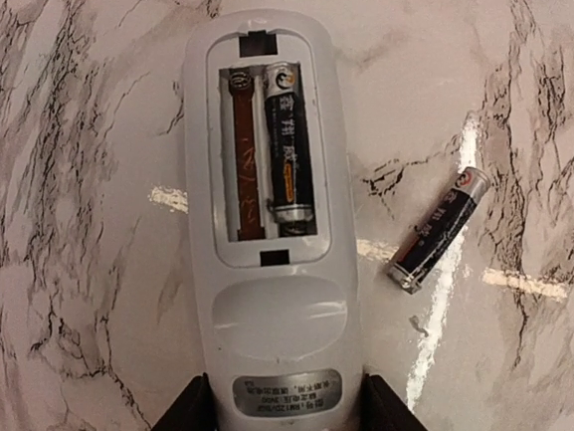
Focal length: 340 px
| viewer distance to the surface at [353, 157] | 10.1 cm. |
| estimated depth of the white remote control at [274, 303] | 7.7 cm. |
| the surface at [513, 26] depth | 9.8 cm. |
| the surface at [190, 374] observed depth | 10.1 cm. |
